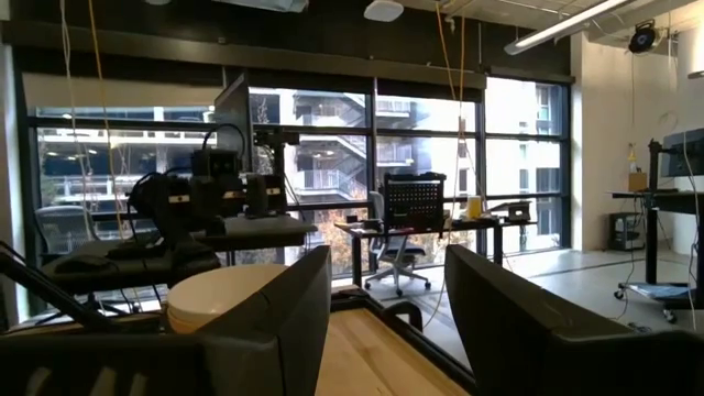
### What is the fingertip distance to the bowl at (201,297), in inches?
about 14.7 inches

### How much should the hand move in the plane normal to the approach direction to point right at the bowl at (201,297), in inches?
7.6 inches left, 7.8 inches down

